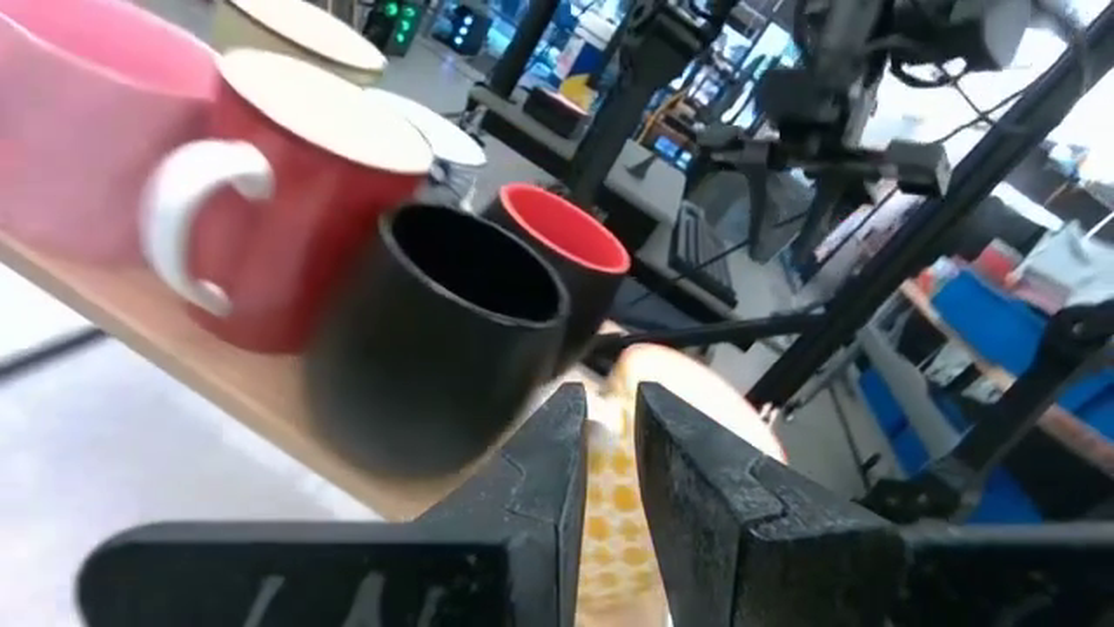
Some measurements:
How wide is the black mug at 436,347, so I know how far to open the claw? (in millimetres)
89 mm
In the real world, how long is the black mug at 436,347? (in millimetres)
127 mm
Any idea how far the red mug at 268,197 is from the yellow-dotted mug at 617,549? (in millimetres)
202 mm
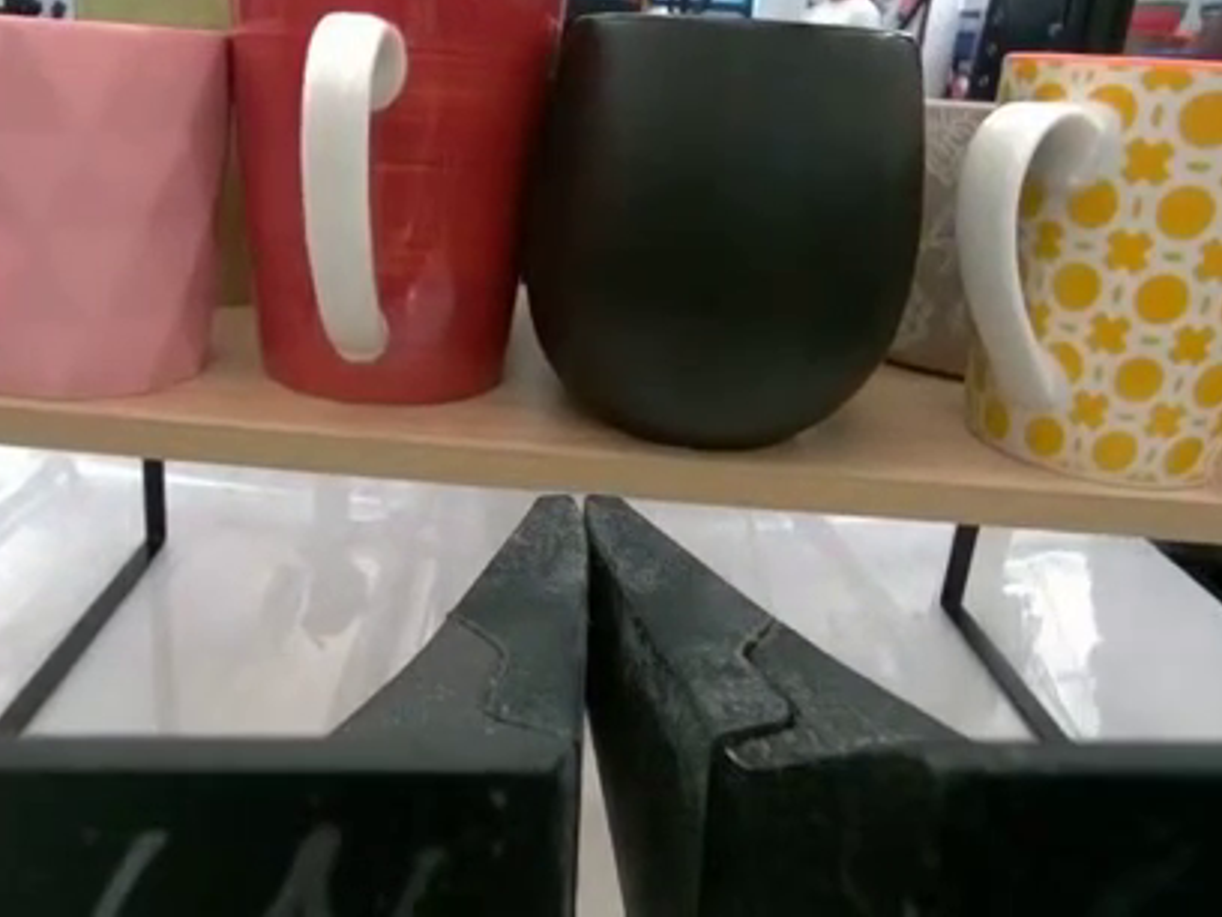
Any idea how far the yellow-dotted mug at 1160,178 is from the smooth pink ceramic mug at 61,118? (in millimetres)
272 mm
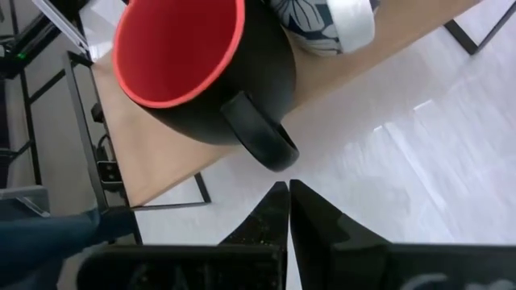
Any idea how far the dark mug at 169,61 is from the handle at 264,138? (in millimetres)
95 mm
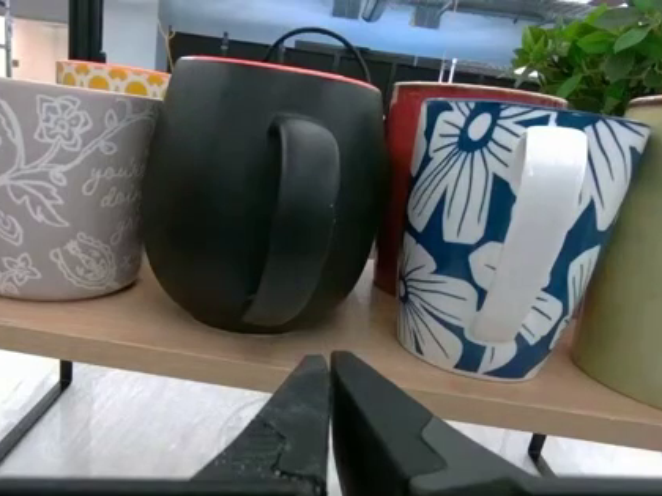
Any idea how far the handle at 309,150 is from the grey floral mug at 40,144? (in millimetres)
104 mm
